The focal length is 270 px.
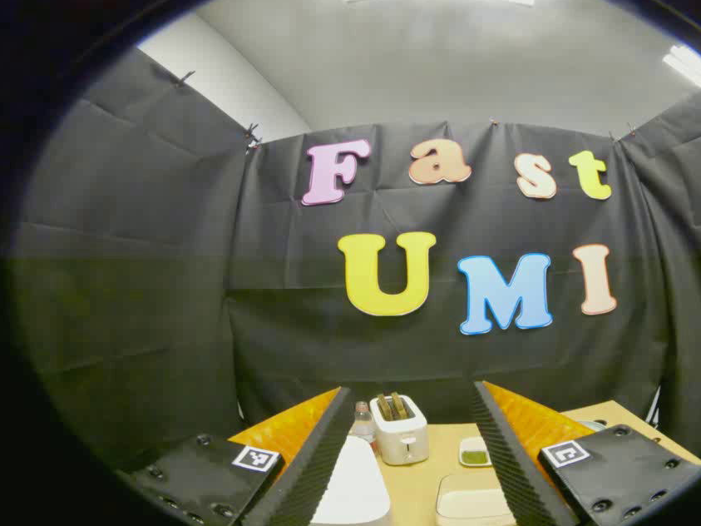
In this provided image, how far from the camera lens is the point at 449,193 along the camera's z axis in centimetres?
96.6

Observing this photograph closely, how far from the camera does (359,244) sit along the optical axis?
1.025 m

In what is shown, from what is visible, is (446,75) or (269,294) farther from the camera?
(446,75)

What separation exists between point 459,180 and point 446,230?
26.2cm

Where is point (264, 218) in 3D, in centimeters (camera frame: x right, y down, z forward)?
(-40.3, -23.0, 117.4)

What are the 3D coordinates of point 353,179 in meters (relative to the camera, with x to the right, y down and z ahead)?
(0.002, -0.413, 1.112)

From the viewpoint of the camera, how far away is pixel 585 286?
738mm

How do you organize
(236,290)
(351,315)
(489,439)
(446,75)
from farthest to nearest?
1. (446,75)
2. (236,290)
3. (351,315)
4. (489,439)

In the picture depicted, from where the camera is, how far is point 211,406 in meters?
0.870

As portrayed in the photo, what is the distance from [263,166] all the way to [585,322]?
5.582 feet

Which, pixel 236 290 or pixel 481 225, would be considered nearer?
pixel 481 225

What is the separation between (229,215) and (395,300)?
35.02 inches

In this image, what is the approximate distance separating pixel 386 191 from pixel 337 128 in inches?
21.22

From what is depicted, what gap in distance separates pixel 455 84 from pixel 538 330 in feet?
8.319

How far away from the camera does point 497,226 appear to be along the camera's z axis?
0.889 metres

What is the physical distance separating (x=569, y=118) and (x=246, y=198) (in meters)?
3.097

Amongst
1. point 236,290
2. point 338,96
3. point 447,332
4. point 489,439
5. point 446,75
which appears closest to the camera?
point 489,439

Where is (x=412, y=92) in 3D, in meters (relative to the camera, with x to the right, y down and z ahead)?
(0.509, -1.981, 2.140)

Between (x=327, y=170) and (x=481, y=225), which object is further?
(x=327, y=170)

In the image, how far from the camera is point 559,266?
31.08 inches

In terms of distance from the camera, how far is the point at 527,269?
2.719 ft

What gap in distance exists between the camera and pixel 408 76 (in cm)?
193.0

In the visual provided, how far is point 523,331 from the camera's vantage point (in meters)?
0.800
